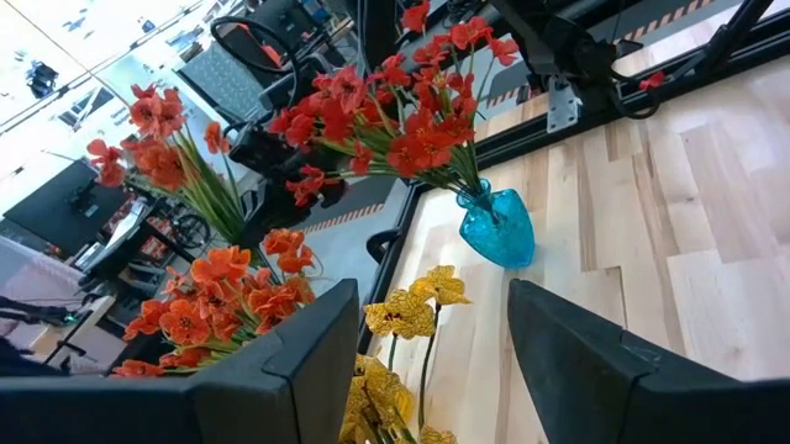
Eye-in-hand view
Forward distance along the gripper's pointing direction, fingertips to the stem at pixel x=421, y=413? 271 millimetres
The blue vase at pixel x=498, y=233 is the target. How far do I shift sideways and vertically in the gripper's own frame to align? 111 millimetres right, 123 millimetres down
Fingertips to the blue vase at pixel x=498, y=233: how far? 401 millimetres
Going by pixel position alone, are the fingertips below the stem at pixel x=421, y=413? no
